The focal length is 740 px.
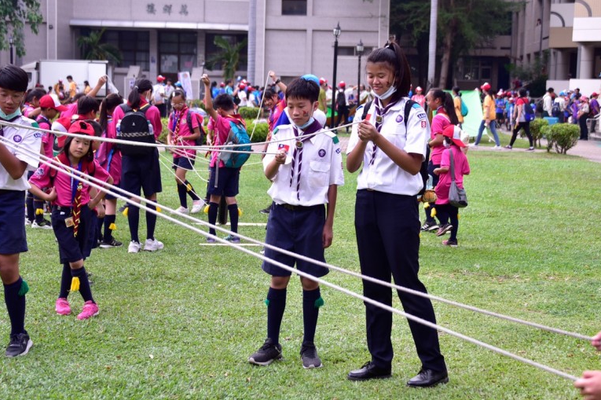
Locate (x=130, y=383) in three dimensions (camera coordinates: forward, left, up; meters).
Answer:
(4.46, 1.01, -1.09)

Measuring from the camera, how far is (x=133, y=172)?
8.32 m

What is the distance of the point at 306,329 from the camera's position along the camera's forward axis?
4.84m

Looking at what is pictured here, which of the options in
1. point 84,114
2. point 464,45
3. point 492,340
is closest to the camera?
point 492,340

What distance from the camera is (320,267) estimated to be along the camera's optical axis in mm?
5084

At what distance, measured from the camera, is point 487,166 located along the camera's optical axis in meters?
16.8

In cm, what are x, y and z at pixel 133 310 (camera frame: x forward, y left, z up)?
(600, 134, -89)

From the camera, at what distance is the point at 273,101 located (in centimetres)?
1598

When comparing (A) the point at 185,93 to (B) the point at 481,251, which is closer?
(B) the point at 481,251

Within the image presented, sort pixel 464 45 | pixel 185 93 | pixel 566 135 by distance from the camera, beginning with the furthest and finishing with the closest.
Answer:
pixel 464 45, pixel 566 135, pixel 185 93

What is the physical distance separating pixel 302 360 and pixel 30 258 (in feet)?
13.5

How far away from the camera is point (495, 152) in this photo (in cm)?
2039

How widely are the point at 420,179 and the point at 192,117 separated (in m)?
6.43

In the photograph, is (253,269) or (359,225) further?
(253,269)

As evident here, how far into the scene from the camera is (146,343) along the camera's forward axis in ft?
17.1

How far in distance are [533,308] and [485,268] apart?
59.3 inches

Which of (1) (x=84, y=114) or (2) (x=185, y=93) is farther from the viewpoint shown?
(2) (x=185, y=93)

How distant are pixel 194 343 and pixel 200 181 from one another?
9.25 meters

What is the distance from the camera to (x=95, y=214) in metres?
6.37

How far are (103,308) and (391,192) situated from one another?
2900mm

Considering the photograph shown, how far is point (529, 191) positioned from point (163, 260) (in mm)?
7641

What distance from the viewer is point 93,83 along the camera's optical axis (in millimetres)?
34785

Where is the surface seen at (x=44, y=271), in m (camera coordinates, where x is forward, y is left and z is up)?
(7.21, 2.48, -0.69)
